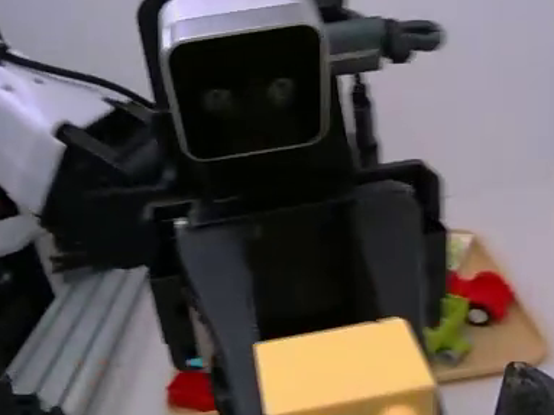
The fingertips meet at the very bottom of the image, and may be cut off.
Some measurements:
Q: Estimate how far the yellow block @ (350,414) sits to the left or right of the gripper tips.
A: Right: 0.017 metres
